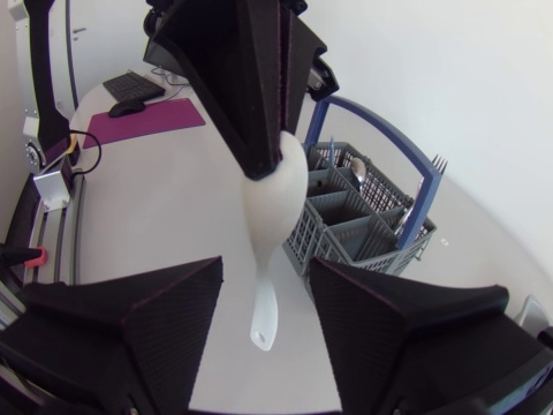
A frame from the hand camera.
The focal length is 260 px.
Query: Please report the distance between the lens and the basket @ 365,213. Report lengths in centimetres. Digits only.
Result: 31.4
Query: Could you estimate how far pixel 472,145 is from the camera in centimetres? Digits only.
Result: 56.1
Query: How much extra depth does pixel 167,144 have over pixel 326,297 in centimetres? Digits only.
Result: 48.5
